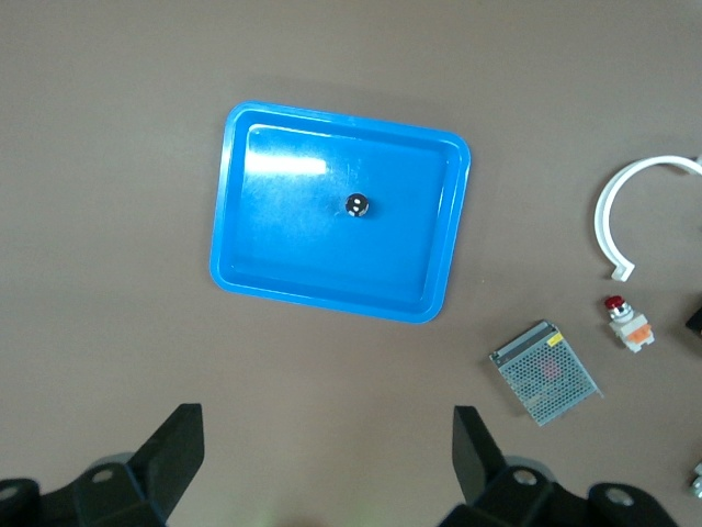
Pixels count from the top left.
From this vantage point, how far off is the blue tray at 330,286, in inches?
24.7 inches.

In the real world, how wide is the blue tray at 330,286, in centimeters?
33.6 centimeters.

